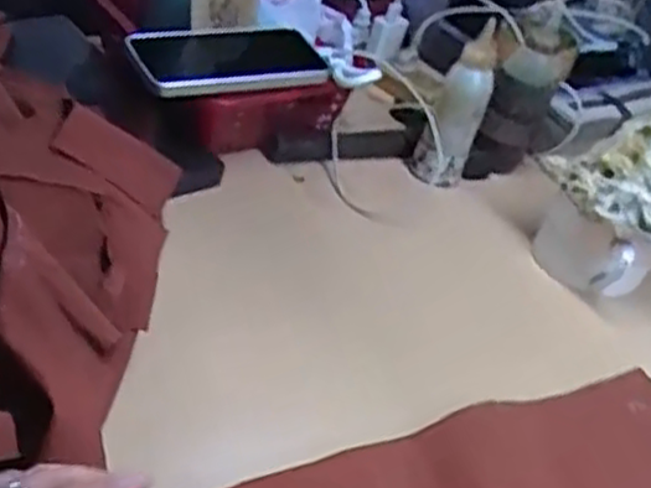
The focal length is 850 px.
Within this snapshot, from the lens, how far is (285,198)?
0.697 meters

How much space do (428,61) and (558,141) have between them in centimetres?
17.1

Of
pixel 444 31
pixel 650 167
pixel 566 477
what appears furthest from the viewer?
pixel 444 31

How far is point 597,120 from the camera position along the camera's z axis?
2.671ft

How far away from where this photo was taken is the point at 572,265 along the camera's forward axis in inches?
27.36

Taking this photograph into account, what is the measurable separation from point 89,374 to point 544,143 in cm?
48.8

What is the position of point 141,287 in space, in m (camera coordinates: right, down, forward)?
(-0.117, 0.028, 0.533)

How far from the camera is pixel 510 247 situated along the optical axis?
721 millimetres

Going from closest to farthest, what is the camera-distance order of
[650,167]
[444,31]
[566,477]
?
[566,477] < [650,167] < [444,31]

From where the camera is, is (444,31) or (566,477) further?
(444,31)

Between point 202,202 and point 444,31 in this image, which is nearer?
point 202,202

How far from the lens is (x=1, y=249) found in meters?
0.502

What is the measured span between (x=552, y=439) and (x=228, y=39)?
40.4cm

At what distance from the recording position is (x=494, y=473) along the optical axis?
0.510 meters

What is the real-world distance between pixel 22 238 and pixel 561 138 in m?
0.491

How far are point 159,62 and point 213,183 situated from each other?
11.7 cm

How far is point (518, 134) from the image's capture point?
79.0 centimetres

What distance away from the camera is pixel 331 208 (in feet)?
2.288

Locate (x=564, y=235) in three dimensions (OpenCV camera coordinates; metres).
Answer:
(0.175, -0.004, 0.692)

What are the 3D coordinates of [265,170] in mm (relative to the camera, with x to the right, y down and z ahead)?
(-51, -61, 723)

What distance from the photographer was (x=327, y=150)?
76.3 cm

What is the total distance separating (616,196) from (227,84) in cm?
29.3
